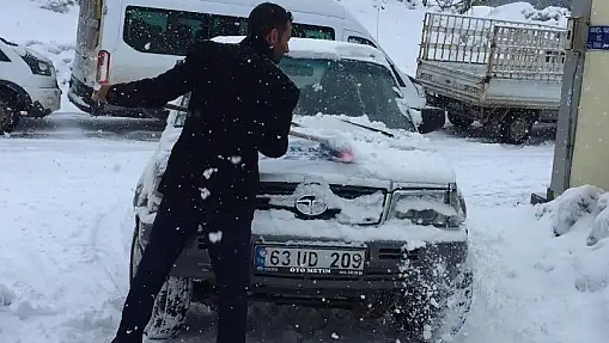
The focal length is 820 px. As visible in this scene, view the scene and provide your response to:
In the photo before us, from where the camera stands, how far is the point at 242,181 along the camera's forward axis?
3794mm

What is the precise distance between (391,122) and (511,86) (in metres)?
9.07

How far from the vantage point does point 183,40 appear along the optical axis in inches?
506

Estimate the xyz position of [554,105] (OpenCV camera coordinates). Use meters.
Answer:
(4.33, -1.14, 14.26)

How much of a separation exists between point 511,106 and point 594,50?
269 inches

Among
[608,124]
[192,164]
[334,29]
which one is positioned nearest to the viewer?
[192,164]

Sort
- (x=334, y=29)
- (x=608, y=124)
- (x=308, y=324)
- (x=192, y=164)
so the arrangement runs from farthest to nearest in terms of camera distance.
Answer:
(x=334, y=29), (x=608, y=124), (x=308, y=324), (x=192, y=164)

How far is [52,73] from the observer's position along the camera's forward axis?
40.2 ft

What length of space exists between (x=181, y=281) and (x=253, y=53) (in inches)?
49.7

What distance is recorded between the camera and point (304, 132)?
4.73 metres

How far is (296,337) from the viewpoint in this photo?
4794mm

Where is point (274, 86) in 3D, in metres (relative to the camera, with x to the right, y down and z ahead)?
(-0.14, -0.39, 3.81)

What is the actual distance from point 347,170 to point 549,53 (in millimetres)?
11127

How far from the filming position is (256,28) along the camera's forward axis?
389 centimetres

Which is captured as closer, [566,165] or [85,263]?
[85,263]

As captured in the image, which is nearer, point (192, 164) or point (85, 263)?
point (192, 164)

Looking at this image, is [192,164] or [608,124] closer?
[192,164]

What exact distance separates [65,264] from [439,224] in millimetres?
2791

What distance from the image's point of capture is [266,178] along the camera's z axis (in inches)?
164

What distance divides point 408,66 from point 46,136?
36.0ft

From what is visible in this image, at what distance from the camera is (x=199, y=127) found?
3.79 m

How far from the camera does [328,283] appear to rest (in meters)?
4.06

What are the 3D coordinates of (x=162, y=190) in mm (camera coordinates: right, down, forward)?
(-665, 90, 3853)
